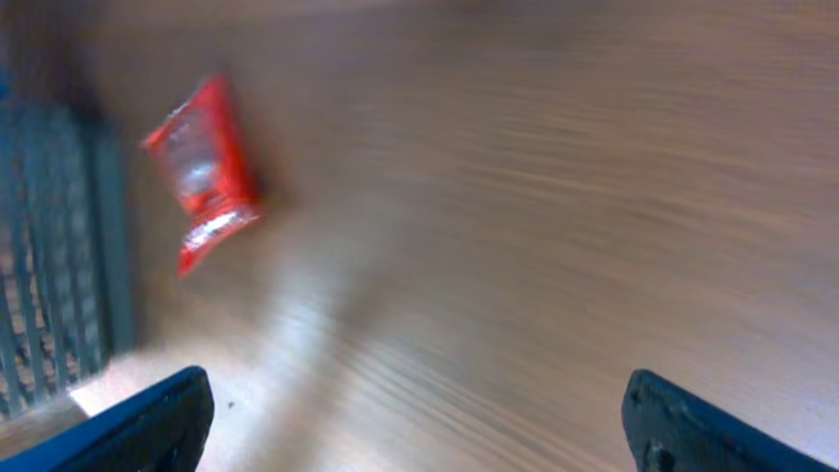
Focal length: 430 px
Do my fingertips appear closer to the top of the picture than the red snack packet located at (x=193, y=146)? No.
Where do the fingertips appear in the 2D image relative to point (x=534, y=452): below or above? The fingertips appear above point (x=534, y=452) in the 2D image.
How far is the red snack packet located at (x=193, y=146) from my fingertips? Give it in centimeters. Around 35.8 cm, I'd say.
